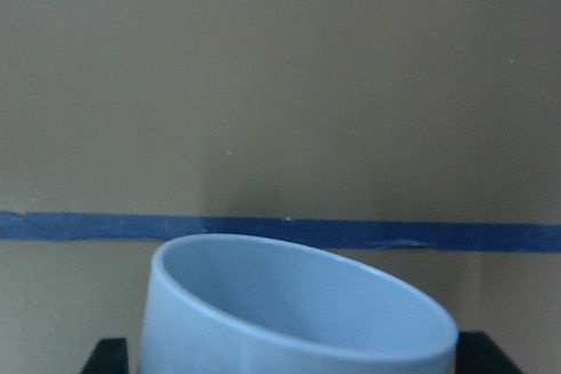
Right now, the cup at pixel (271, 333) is 1.9 in from the gripper tips.
